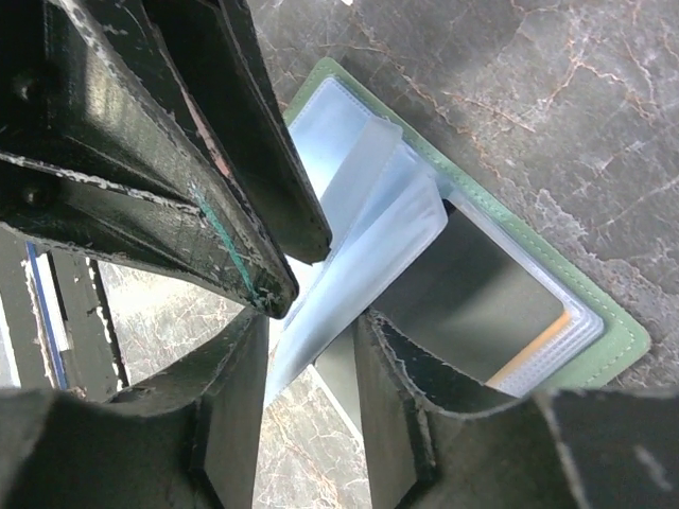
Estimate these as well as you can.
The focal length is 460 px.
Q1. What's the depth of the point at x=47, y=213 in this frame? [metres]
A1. 0.119 m.

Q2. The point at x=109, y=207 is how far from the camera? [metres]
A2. 0.119 m.

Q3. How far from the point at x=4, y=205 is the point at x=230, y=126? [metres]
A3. 0.063 m.

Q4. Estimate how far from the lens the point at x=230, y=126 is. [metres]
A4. 0.134 m.

